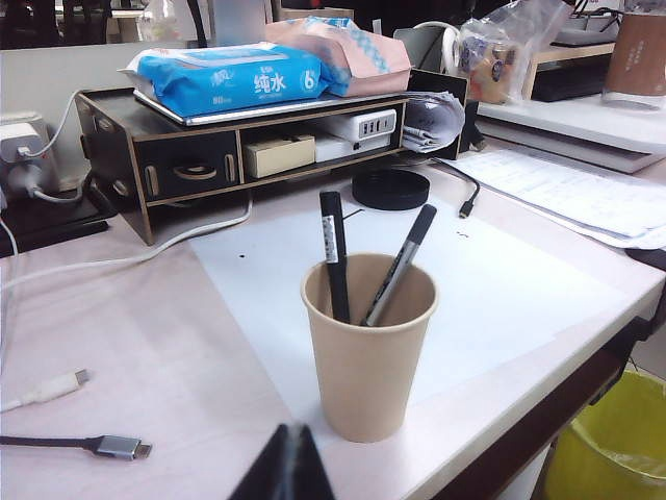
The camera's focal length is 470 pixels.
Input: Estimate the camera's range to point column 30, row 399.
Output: About 0.296 m
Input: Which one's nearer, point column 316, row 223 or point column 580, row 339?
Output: Point column 580, row 339
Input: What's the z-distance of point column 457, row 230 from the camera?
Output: About 0.522 m
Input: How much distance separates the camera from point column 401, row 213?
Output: About 0.562 m
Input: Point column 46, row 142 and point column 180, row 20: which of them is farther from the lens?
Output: Point column 180, row 20
